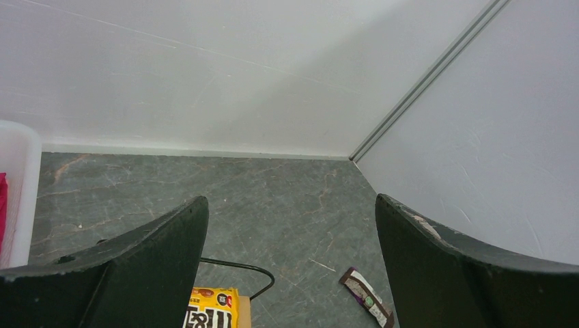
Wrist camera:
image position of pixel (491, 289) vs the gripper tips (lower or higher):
lower
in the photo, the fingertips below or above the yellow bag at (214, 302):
above
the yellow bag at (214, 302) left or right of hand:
left
